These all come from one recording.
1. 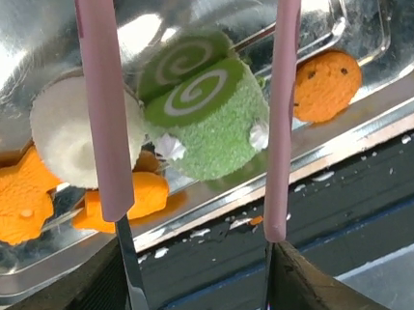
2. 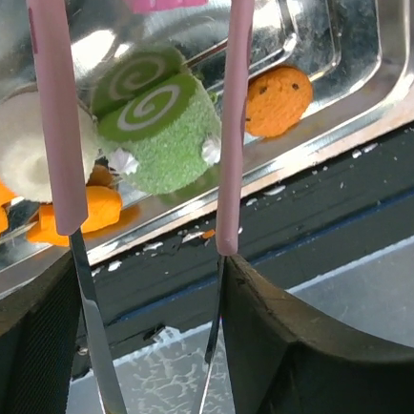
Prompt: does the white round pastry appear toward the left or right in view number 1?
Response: left

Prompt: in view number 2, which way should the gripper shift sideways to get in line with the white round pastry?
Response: left

